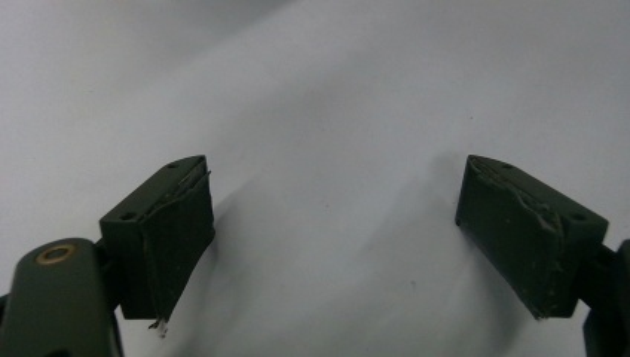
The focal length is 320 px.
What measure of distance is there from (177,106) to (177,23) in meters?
0.05

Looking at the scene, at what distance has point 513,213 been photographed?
7.4 cm

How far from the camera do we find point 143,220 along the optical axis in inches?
2.45

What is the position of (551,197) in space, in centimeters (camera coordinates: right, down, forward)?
(5.2, 0.4, 7.0)

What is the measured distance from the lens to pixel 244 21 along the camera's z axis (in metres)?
0.15

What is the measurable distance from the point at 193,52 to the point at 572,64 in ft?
0.52

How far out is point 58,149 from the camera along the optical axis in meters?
0.12

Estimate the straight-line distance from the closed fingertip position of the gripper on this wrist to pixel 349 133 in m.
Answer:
0.02

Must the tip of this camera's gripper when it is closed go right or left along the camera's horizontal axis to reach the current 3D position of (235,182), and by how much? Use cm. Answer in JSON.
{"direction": "left", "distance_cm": 3.7}

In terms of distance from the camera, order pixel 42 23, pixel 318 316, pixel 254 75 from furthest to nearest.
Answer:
pixel 42 23
pixel 254 75
pixel 318 316

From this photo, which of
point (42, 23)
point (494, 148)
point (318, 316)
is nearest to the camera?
point (318, 316)

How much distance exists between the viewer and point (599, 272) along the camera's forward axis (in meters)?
0.06

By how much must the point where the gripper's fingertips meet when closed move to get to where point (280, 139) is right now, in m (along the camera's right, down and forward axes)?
(-0.023, -0.017, 0.008)

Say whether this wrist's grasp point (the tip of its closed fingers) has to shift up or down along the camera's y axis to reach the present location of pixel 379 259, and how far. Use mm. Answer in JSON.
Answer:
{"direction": "down", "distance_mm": 23}

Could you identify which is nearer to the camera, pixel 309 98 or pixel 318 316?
pixel 318 316

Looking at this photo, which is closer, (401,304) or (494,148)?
(401,304)

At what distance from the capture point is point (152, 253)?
0.07 metres

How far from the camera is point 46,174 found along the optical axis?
11.8 centimetres

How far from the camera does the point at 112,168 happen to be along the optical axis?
11.7 cm

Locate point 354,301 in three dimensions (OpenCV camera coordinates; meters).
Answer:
(0.011, 0.035, 0.093)

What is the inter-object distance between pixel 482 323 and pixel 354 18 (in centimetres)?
13.0

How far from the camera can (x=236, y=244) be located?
10.2 centimetres

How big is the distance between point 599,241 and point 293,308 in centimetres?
7.3

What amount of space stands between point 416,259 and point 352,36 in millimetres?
98

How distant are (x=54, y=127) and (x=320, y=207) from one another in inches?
4.40

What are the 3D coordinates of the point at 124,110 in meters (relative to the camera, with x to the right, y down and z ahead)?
(-0.077, -0.027, 0.129)

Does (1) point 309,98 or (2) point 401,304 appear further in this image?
(1) point 309,98
